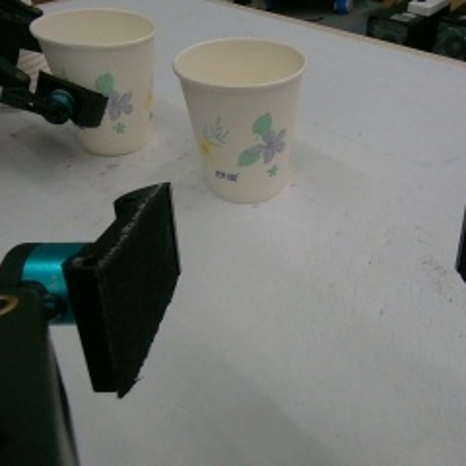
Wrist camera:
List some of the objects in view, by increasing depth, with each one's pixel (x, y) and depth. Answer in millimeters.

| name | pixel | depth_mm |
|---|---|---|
| white paper cup | [241, 96] | 210 |
| white paper cup | [105, 51] | 249 |

